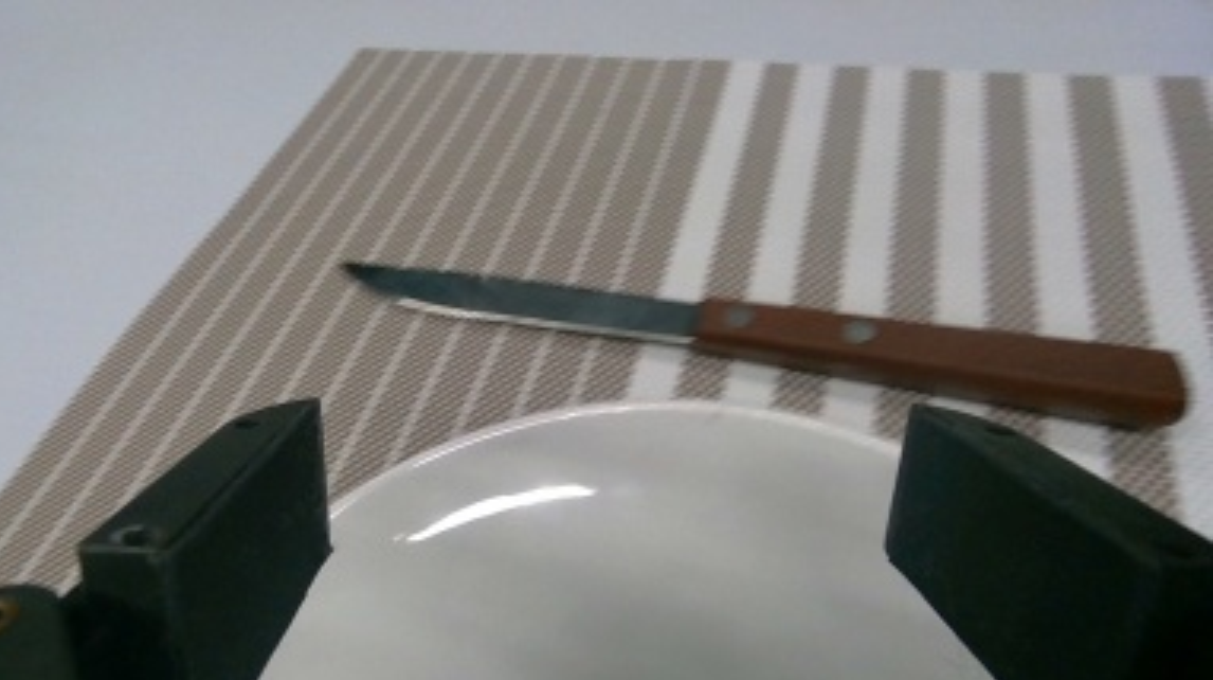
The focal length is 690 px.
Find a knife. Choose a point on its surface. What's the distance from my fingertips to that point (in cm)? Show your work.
Where the fingertips would meet: pixel (593, 421), depth ≈ 11.2 cm
Knife: pixel (770, 325), depth ≈ 16.4 cm
Ahead = object depth − fingertip depth = 16.4 − 11.2 = 5.2 cm
Right of the fingertips ≈ 4.6 cm
Down from the fingertips ≈ -2.0 cm
Straight-line distance = √(ahead² + right² + down²) = √(5.2² + 4.6² + (-2.0)²) = 7.2 cm
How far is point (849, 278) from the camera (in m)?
0.179
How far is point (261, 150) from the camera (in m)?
0.253
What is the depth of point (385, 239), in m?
0.215
